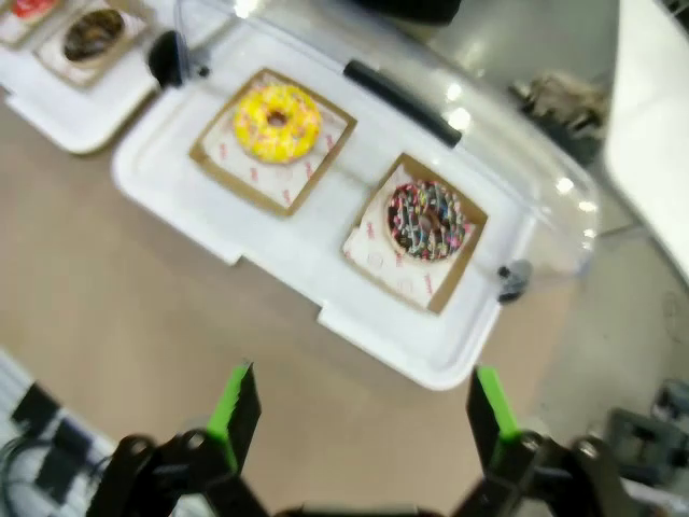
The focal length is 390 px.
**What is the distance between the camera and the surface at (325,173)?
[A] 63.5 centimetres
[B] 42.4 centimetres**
B

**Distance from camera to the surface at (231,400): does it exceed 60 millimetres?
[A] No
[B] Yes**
B

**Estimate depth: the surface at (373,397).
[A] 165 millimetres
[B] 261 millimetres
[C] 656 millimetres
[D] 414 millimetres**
D

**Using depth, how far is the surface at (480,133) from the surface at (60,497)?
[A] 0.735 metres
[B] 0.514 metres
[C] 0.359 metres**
A

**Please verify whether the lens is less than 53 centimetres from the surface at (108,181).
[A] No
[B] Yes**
B

